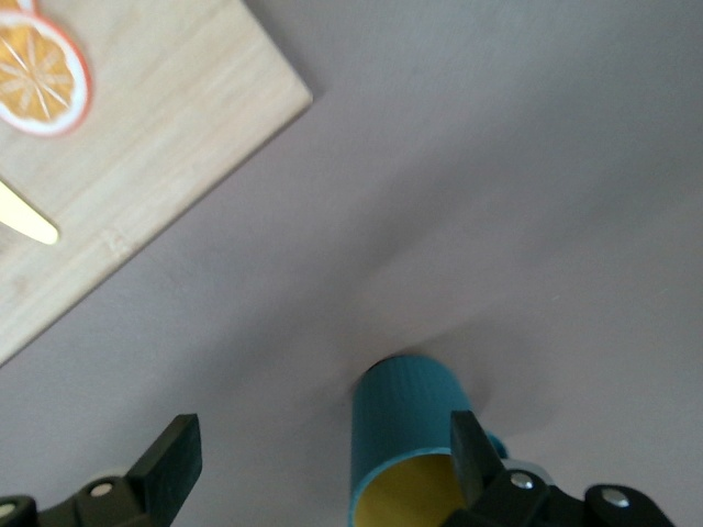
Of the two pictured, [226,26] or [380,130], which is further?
[380,130]

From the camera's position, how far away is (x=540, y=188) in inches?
9.85

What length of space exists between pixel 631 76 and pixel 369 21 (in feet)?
0.485

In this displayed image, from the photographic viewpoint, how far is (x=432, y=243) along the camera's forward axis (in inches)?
10.21

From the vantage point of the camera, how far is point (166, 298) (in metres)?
0.269

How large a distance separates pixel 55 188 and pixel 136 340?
0.345ft

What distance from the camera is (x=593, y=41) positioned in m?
0.229

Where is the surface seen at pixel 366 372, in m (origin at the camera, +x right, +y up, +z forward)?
(0.008, -0.072, 0.283)

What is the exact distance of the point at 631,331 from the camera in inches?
10.82

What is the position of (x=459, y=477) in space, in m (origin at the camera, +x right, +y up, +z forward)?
(0.034, -0.068, 0.135)

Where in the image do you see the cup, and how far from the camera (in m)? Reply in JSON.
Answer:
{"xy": [405, 434], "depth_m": 0.206}

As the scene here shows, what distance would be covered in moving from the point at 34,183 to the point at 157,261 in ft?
0.247

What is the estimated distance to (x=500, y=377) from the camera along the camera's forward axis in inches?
11.20

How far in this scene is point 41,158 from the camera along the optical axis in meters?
0.227

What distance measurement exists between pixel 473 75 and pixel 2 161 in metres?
0.260

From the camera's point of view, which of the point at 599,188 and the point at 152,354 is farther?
the point at 152,354

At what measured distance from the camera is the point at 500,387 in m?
0.286

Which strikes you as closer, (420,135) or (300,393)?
(420,135)
